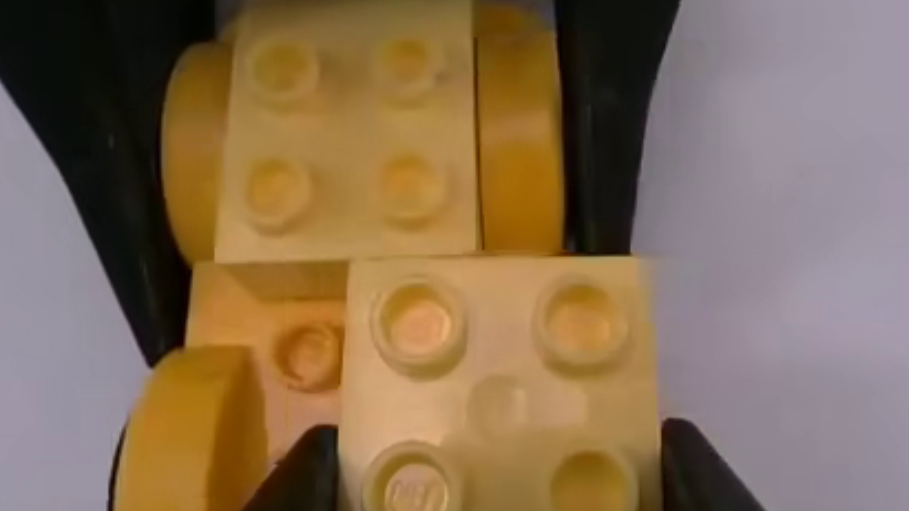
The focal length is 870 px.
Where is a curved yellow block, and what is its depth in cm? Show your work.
Position in the image: (200, 85)
Edges: (181, 250), (202, 45)
Span in the image = √((202 − 181)² + (250 − 45)²) = 206 px
Real span ≈ 2.8 cm
Depth = focal length × real span ÷ span in the image = 870 × 2.8 ÷ 206 = 11.8 cm
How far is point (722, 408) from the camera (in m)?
0.133
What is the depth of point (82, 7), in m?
0.102
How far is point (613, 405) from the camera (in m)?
0.087
